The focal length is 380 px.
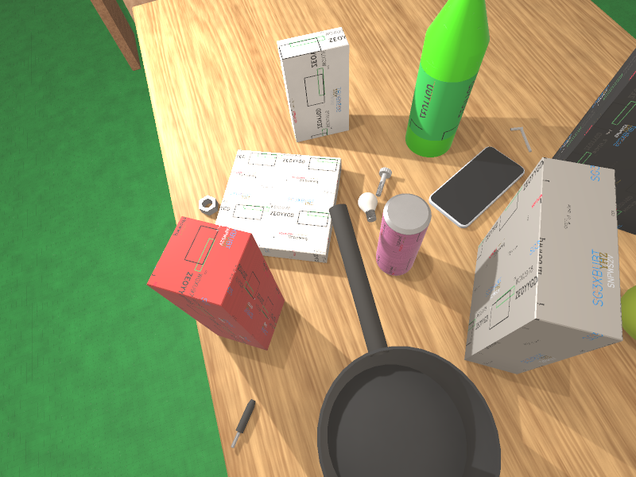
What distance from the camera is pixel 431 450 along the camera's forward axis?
0.432 meters

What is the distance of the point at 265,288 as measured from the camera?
1.388ft

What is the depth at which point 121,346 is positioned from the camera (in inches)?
51.61

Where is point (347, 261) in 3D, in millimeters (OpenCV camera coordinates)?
(32, 26, 427)

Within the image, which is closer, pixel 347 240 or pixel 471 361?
pixel 347 240

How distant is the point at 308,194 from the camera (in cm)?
56.6

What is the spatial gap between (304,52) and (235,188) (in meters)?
0.214

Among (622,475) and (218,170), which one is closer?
(622,475)

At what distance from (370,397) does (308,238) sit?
0.220 metres

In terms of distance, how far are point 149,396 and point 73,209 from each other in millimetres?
860

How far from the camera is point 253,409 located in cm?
46.2

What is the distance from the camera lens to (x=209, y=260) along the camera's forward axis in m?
0.334

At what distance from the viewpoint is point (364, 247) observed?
55.4cm

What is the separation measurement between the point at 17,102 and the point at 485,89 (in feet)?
7.220

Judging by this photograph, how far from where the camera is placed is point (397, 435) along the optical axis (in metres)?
0.441

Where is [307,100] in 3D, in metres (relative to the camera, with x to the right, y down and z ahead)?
(-0.016, -0.207, 0.574)

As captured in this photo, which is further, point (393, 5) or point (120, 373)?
point (120, 373)
